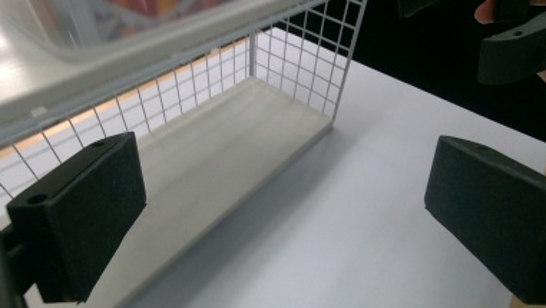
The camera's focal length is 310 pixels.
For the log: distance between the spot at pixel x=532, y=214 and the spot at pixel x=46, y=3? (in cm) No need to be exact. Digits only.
17

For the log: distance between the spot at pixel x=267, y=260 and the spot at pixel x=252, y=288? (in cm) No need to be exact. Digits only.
3

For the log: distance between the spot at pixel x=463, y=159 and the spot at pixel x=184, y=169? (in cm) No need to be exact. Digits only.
31

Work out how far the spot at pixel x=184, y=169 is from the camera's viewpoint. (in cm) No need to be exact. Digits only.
34

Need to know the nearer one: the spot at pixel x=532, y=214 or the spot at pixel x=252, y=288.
spot at pixel x=532, y=214

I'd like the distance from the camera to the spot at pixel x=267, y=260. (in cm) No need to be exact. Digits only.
29

